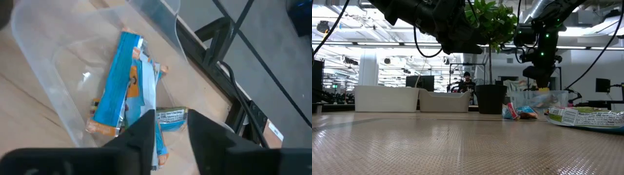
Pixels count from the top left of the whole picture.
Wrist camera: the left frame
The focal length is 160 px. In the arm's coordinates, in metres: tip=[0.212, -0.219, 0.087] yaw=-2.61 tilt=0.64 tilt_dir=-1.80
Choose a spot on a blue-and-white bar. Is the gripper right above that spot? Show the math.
Blue-and-white bar: pixel (146, 97)
Spot straight below the gripper: (126, 109)
Error right in the picture ≈ 0.000 m
Error up in the picture ≈ 0.014 m
Picture right, in the arm's axes = (cos(yaw), sin(yaw)) = (cos(-2.61), sin(-2.61)) = (-0.862, -0.507)
Picture up, in the arm's axes = (-sin(yaw), cos(yaw)) = (0.507, -0.862)
Move = error right × picture right + error up × picture up = 0.000 × (-0.862, -0.507) + 0.014 × (0.507, -0.862) = (0.007, -0.012) m
New position = tip + move = (0.212, -0.219) + (0.007, -0.012) = (0.219, -0.231) m
Length of the move = √(0.007² + (-0.012)²) = 0.014 m
Lined up (within 0.02 m)? 0.014 < 0.02, so yes
